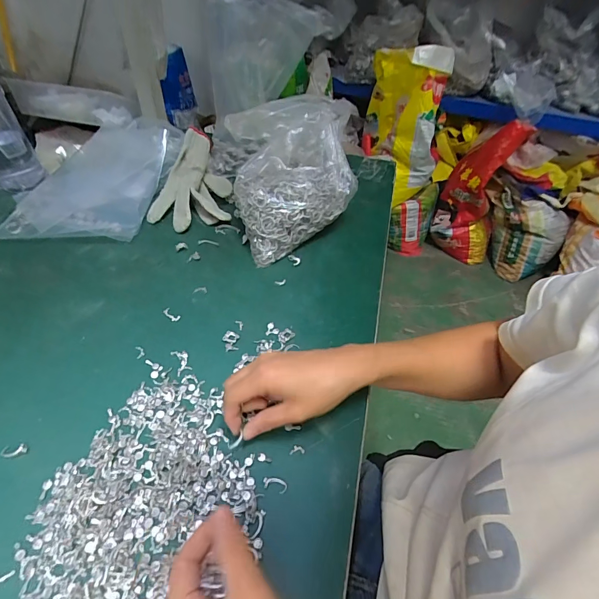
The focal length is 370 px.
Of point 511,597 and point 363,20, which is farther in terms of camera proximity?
point 363,20

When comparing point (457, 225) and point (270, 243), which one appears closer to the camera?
point (270, 243)

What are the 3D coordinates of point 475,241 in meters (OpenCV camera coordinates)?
(0.783, -0.259, 1.633)

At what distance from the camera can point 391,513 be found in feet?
1.250

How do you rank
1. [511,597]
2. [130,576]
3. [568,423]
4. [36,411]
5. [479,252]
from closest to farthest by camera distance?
[511,597] → [568,423] → [130,576] → [36,411] → [479,252]

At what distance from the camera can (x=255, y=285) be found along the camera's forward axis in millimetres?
478

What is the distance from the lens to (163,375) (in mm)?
380

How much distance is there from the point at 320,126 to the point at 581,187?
5.101 ft

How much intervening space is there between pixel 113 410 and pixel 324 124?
419 mm

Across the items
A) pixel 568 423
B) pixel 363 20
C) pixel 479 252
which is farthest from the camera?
pixel 479 252

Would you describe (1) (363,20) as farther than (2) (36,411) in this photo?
Yes

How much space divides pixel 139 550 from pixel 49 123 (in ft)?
2.309

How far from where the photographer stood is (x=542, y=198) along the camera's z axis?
149.1 centimetres

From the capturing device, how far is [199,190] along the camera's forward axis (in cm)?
58.6

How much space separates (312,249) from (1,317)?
37.8 cm

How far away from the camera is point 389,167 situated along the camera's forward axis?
2.289ft

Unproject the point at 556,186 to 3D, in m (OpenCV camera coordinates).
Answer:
(1.053, -0.464, 1.504)

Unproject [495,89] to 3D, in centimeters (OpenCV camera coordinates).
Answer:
(76.0, -81.5, 142.4)

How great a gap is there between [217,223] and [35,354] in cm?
28.0

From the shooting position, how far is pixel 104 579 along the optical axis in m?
0.267

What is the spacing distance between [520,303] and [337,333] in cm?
145.6

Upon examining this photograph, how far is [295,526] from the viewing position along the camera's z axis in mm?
299

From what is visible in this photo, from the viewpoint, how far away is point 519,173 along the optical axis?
5.070ft
